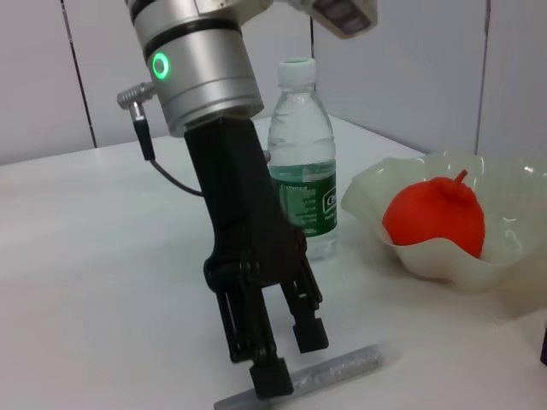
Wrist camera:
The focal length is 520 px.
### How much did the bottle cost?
I can't tell the bottle's price from the photo.

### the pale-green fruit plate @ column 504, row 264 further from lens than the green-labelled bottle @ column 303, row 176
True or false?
False

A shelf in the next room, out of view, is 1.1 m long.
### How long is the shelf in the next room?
The shelf in the next room is 1.1 m long.

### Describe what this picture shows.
A silver and black robot arm reaches down over a white surface toward a grey stick-like object, with a clear green-labelled bottle behind it and a pale wavy bowl holding a red fruit-like object on the right.

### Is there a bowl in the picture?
Yes, there is a pale bowl with a wavy rim on the right.

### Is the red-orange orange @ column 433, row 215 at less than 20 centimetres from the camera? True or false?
False

